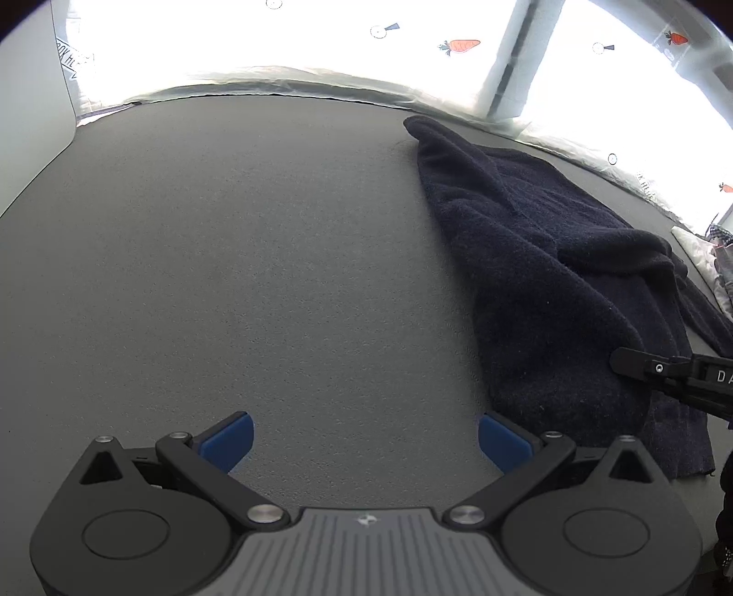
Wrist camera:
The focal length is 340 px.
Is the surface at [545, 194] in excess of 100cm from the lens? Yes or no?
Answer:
no
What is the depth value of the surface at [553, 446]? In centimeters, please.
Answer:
8.5
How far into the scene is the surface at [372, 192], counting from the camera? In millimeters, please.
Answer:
334
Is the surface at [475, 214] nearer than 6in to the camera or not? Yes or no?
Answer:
no
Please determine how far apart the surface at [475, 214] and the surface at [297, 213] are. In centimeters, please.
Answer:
16.0
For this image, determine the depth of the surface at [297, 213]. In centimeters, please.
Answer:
29.6
